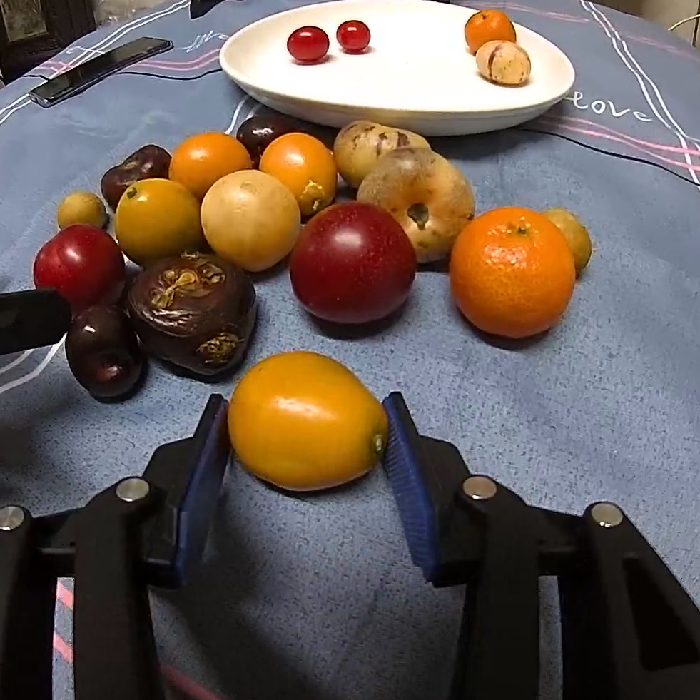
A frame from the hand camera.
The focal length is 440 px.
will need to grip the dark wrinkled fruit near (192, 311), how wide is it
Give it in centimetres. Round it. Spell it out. Four centimetres.
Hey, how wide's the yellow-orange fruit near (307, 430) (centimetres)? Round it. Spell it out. Four centimetres.
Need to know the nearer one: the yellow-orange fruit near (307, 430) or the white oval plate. The yellow-orange fruit.
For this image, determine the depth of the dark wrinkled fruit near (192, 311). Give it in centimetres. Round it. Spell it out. Thirteen centimetres.
